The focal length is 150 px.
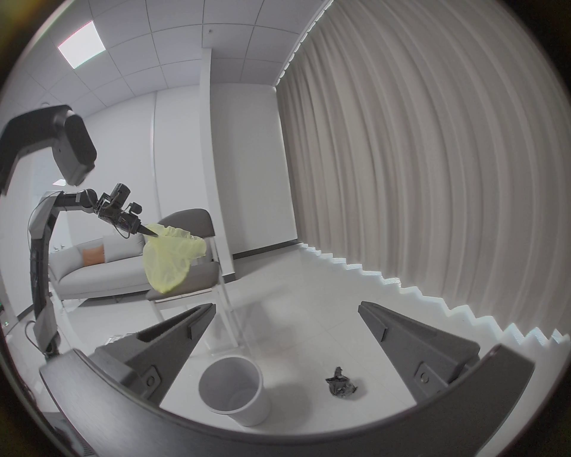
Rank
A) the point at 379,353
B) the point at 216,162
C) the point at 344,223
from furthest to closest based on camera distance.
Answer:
the point at 216,162
the point at 344,223
the point at 379,353

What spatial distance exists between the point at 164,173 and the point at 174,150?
354 millimetres

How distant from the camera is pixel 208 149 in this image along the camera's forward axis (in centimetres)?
136.1

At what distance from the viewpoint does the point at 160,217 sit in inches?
70.78

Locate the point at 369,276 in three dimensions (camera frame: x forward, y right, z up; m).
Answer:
(1.259, 0.760, -0.431)

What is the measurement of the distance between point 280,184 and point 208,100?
1546 mm

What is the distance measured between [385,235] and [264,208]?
174.7 cm

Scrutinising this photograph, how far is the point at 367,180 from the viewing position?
1151mm

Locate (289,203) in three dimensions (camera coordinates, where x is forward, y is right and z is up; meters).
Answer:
(2.514, 0.066, 0.411)

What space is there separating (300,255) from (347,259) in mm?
726

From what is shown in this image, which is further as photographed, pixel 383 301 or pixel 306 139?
pixel 306 139

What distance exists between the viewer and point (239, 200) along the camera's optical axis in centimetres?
222.3

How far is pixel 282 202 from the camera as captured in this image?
2467 mm

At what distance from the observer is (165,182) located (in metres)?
1.791

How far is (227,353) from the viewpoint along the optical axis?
2.257ft

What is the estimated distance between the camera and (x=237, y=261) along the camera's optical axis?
86.98 inches

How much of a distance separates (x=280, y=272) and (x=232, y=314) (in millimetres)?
726

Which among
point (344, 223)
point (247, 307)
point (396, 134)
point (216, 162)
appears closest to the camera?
point (396, 134)

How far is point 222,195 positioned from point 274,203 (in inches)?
32.08

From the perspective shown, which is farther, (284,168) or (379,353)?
(284,168)

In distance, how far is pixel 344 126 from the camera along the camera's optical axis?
1.245 meters

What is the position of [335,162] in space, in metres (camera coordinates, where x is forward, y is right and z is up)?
(1.492, 0.518, 0.687)

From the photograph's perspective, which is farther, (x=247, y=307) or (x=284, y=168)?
(x=284, y=168)
